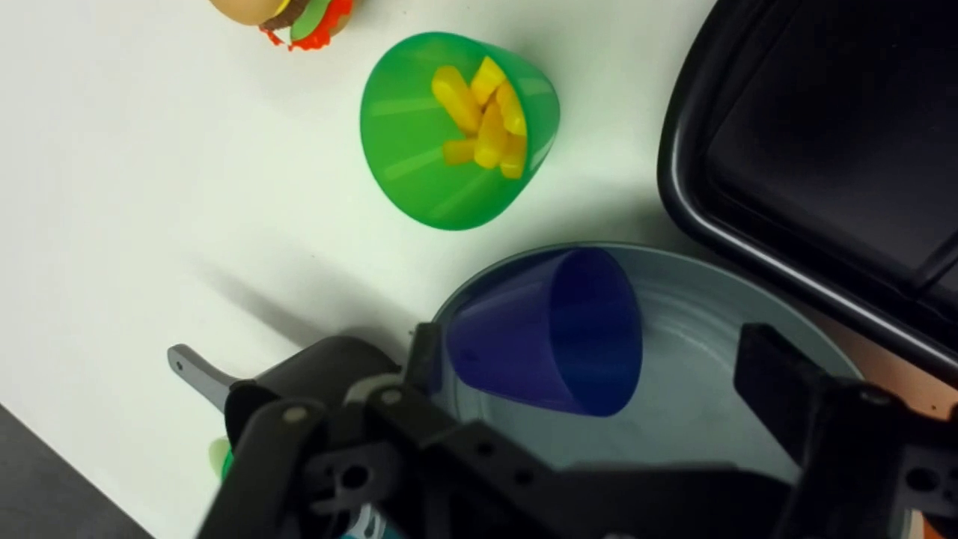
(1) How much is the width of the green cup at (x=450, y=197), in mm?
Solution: Maybe 79 millimeters.
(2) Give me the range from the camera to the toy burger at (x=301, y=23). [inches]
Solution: The camera is 10.7 inches from the toy burger at (x=301, y=23).
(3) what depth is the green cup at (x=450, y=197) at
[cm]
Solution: 25.6 centimeters.
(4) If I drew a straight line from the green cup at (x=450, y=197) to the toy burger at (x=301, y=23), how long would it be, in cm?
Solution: Somewhere around 11.7 centimeters.
